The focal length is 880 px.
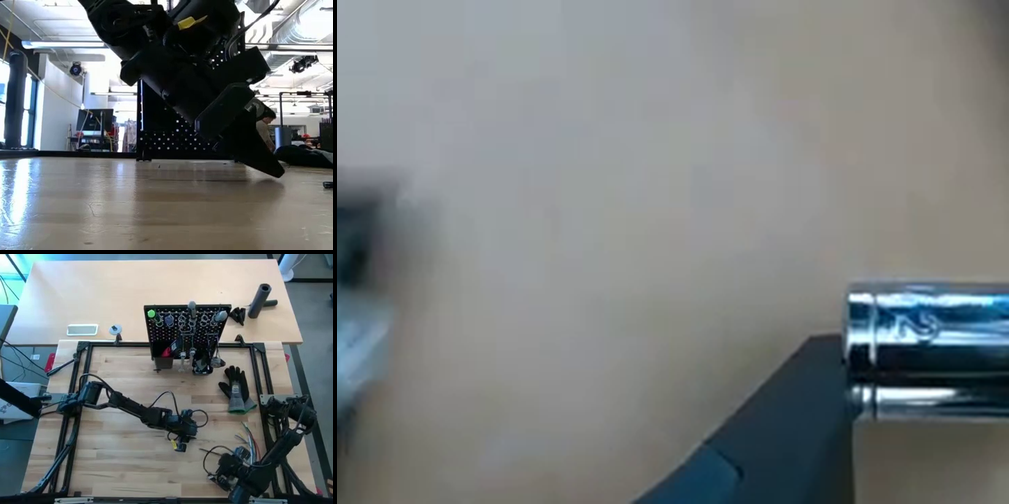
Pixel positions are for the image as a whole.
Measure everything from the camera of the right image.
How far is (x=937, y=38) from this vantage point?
0.11 meters

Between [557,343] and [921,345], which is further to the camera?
[557,343]

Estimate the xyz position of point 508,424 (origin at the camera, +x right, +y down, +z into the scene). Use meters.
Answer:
(-0.020, 0.022, 0.118)

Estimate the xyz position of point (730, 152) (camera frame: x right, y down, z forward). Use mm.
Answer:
(8, -13, 116)

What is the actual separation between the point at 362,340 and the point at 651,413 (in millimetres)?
35

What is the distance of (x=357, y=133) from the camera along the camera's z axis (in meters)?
0.12

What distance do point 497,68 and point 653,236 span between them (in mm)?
30

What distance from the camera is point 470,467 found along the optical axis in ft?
0.39

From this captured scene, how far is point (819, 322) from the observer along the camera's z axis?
0.11m

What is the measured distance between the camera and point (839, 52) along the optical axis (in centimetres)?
11.5

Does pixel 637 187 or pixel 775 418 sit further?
pixel 637 187

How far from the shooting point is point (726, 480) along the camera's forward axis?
2.75 inches

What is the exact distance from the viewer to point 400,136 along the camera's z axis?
0.12m

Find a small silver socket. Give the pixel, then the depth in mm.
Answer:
(964, 351), 92 mm

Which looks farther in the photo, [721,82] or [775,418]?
[721,82]

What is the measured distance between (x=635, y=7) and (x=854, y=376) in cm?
5.8

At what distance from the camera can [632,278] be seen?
0.12m

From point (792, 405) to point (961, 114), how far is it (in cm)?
5.1
